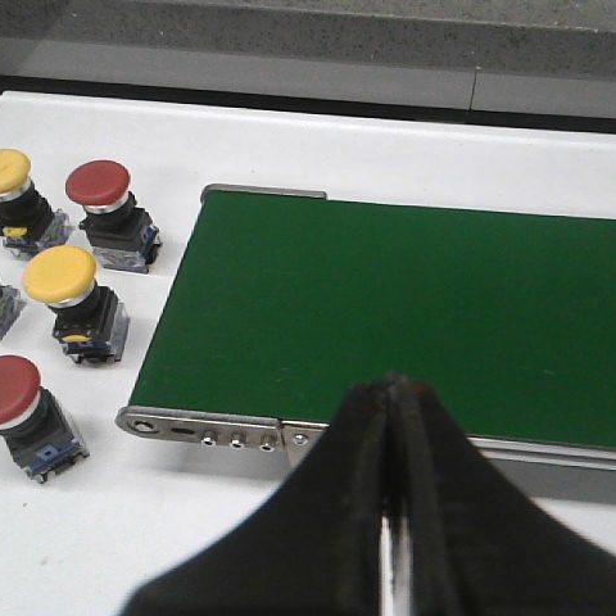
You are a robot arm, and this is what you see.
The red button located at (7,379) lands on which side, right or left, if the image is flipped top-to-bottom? left
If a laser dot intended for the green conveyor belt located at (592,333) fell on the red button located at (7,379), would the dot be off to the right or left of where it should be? left
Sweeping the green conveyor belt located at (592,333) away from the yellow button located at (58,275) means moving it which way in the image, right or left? right
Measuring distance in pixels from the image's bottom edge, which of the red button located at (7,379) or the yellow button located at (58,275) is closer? the red button
